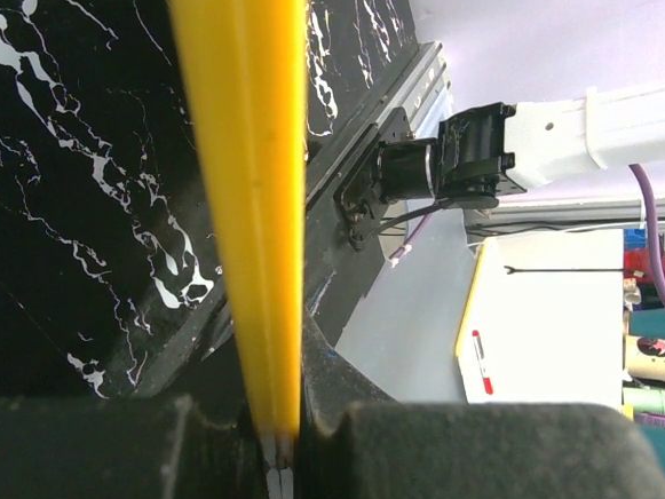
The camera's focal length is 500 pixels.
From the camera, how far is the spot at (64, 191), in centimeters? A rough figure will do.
about 23 centimeters

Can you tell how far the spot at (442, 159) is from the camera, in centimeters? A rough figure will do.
about 48 centimeters

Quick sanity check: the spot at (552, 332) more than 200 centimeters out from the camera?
yes

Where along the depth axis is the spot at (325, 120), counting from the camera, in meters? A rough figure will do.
about 0.46 meters

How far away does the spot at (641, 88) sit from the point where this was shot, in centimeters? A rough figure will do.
about 38 centimeters

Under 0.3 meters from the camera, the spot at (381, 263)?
no

